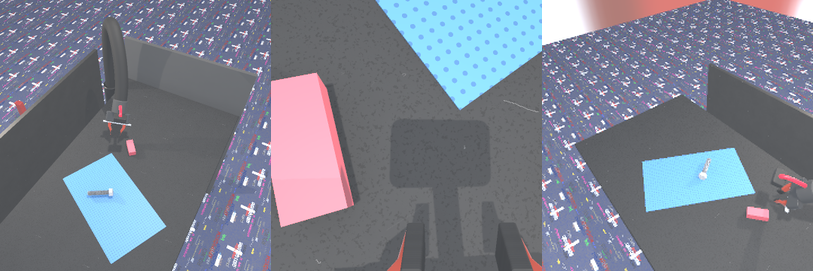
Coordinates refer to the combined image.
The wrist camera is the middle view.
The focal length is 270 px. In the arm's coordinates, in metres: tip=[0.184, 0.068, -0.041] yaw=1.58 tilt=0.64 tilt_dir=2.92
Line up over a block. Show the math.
Block: pixel (302, 148)
Spot straight below the gripper: (442, 226)
Offset right in the picture ≈ -0.078 m
Offset up in the picture ≈ 0.044 m
Picture right, in the arm's axes = (cos(yaw), sin(yaw)) = (cos(1.58), sin(1.58)) = (-0.009, 1.000)
Picture up, in the arm's axes = (-sin(yaw), cos(yaw)) = (-1.000, -0.009)
Move = offset right * picture right + offset up * picture up = -0.078 * (-0.009, 1.000) + 0.044 * (-1.000, -0.009) = (-0.043, -0.078) m
Target = tip + move = (0.184, 0.068) + (-0.043, -0.078) = (0.141, -0.010) m
Length of the move = sqrt((-0.043)^2 + (-0.078)^2) = 0.089 m
Already lined up (within 0.02 m)? 0.089 >= 0.02, so no
